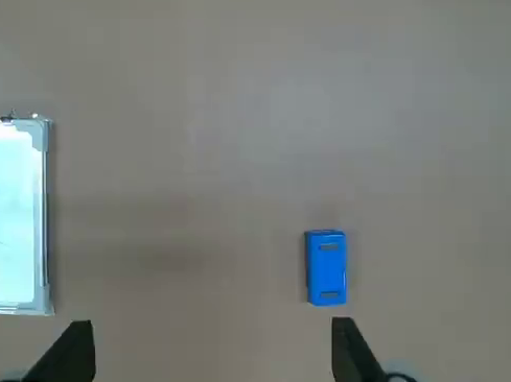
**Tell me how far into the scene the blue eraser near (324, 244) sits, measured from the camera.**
59.0 cm

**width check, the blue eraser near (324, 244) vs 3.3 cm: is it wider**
yep

